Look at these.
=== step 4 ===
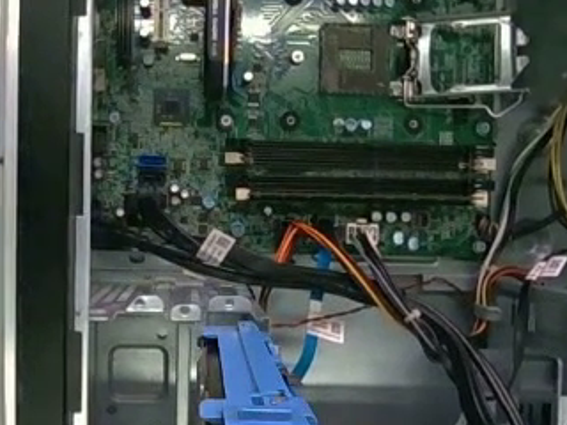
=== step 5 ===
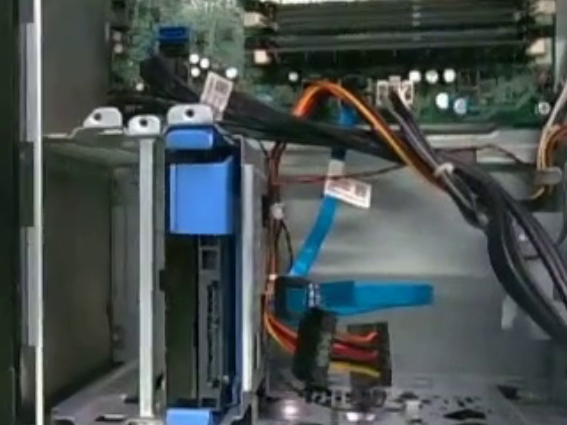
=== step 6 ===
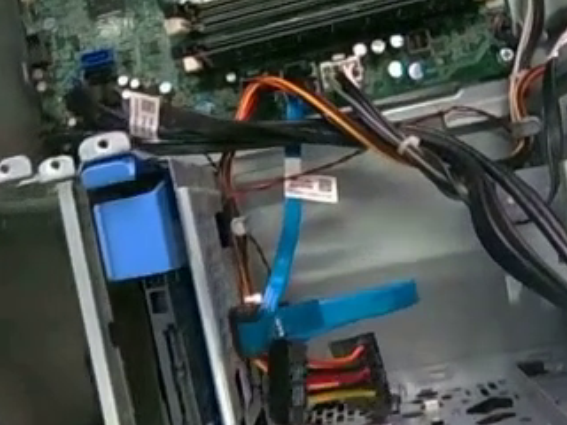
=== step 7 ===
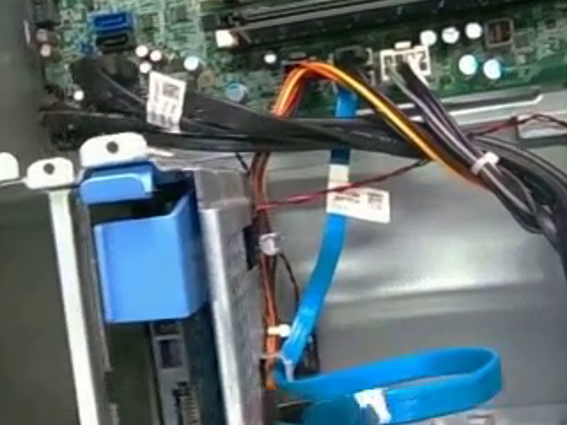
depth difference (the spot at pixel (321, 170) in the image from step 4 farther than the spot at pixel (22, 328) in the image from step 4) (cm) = 17.0
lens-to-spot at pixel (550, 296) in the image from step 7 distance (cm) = 32.3
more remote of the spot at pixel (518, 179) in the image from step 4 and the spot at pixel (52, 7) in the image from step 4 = spot at pixel (518, 179) in the image from step 4
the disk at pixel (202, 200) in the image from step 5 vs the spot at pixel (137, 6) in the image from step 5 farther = spot at pixel (137, 6) in the image from step 5
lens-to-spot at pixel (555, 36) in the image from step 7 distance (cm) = 30.1
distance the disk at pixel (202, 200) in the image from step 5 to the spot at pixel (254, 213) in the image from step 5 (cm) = 2.4
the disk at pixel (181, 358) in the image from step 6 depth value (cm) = 23.4
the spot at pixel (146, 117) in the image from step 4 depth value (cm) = 41.5
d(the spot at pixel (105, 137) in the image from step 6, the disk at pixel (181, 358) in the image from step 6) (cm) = 7.8
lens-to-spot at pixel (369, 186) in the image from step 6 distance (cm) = 38.0
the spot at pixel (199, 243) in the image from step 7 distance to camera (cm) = 18.9
